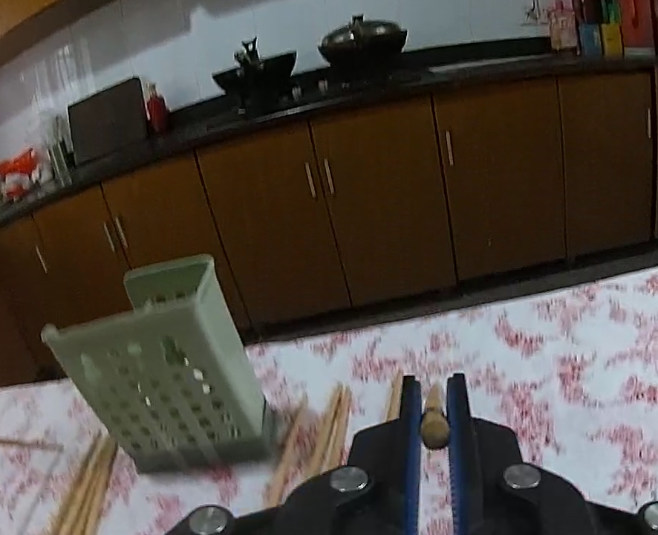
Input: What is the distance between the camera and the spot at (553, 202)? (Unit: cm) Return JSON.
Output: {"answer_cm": 140.9}
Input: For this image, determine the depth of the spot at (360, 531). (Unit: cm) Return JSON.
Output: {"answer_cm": 7.1}
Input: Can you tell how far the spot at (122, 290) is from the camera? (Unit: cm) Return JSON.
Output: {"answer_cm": 160.9}
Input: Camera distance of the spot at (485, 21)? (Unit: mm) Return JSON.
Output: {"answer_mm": 1649}
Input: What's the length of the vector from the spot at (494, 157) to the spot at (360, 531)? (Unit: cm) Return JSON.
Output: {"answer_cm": 144.5}
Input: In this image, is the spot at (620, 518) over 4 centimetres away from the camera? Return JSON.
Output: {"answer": true}
